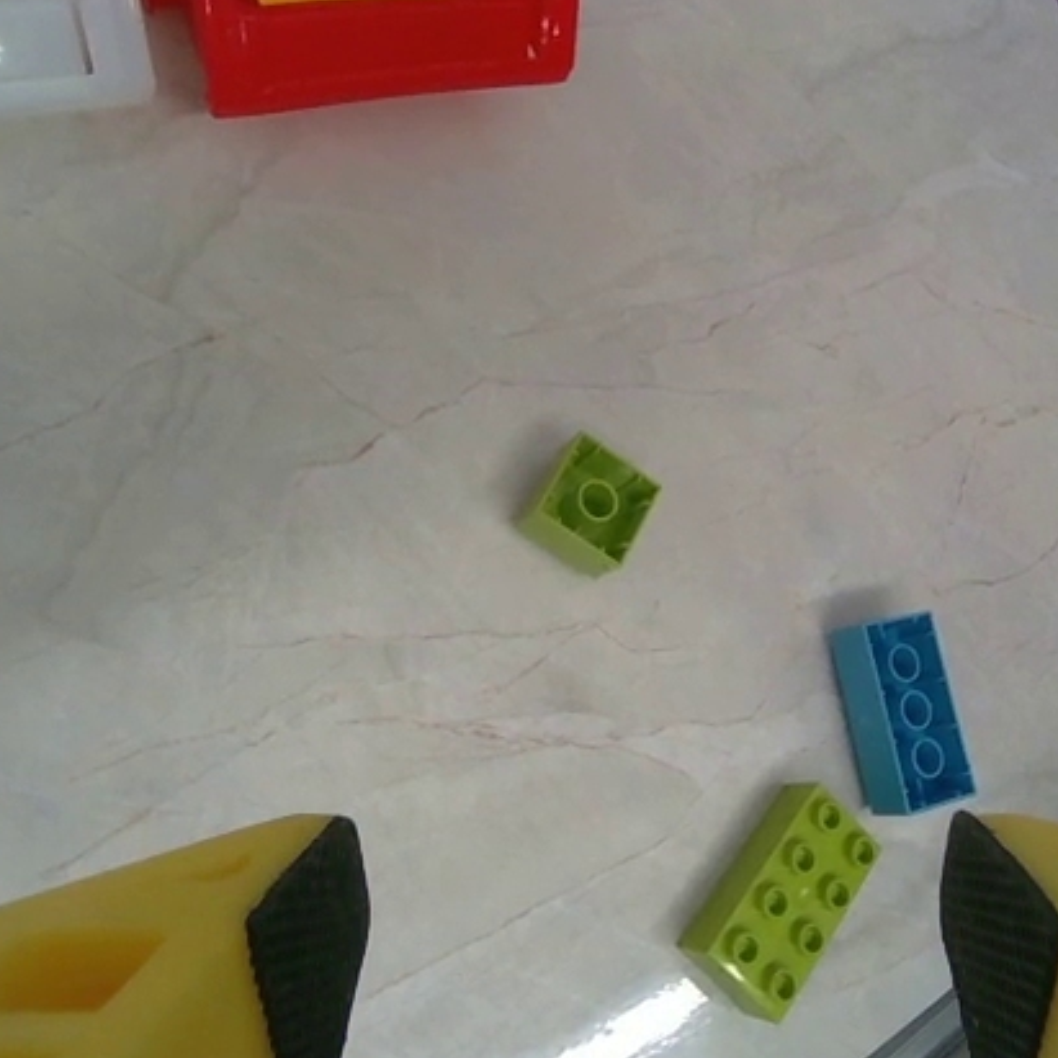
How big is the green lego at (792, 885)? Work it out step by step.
True size ≈ 6.3 cm
Edge pixels: (725, 987), (842, 811)
Size in the image = √((842 - 725)² + (987 - 811)²) = 211 px
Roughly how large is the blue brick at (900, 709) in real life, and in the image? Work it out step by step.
True size ≈ 6.4 cm
Edge pixels: (881, 622), (924, 810)
Size in the image = √((924 - 881)² + (810 - 622)²) = 193 px
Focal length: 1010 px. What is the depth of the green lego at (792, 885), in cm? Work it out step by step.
Depth = focal length × true size / size in the image = 1010 × 6.3 / 211 = 30.2 cm
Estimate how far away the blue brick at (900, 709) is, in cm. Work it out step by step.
Depth = focal length × true size / size in the image = 1010 × 6.4 / 193 = 33.5 cm
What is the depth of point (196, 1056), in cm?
6.1
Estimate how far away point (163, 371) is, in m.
0.282
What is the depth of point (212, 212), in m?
0.301
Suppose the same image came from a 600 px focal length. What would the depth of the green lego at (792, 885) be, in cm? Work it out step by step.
Depth = focal length × true size / size in the image = 600 × 6.3 / 211 = 17.9 cm
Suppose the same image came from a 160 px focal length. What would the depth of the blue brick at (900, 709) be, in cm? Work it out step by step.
Depth = focal length × true size / size in the image = 160 × 6.4 / 193 = 5.3 cm
